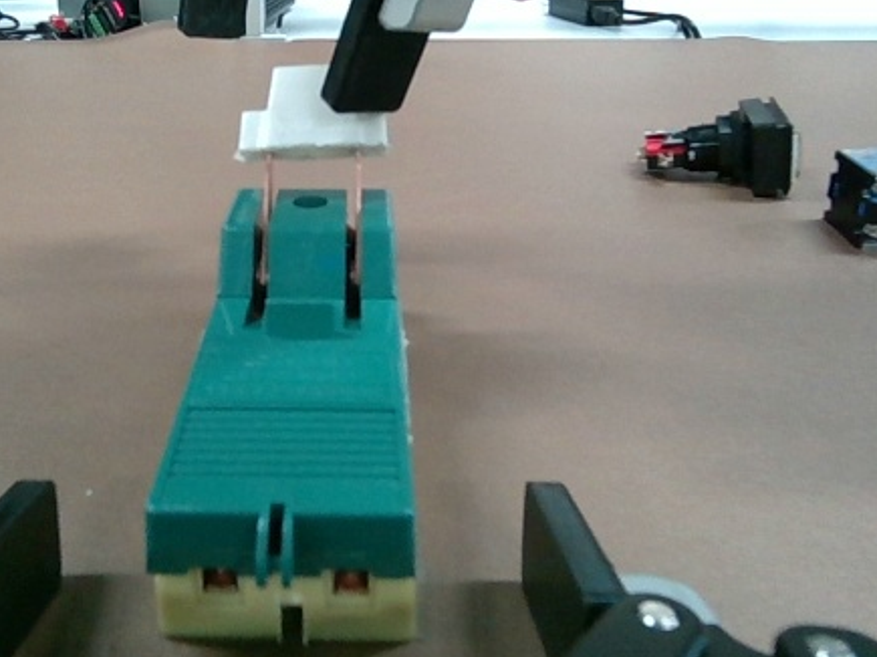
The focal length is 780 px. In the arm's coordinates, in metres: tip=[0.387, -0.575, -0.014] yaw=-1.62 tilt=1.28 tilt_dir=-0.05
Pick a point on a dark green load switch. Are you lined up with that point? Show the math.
Dark green load switch: pixel (287, 434)
Spot straight below the gripper: (291, 525)
Gap right in the picture ≈ 0.001 m
Gap up in the picture ≈ -0.015 m (as if seen from straight overhead; perspective puts the point's pixel above the landing spot)
Picture right, in the arm's axes = (cos(yaw), sin(yaw)) = (cos(-1.62), sin(-1.62)) = (-0.049, -0.999)
Picture up, in the arm's axes = (-sin(yaw), cos(yaw)) = (0.999, -0.049)
Move = gap right × picture right + gap up × picture up = 0.001 × (-0.049, -0.999) + (-0.015) × (0.999, -0.049) = (-0.015, 0.000) m
Goal = tip + move = (0.387, -0.575) + (-0.015, 0.000) = (0.372, -0.575) m
Length of the move = √((-0.015)² + 0.000²) = 0.015 m
Lined up (within 0.02 m)? 0.015 < 0.02, so yes
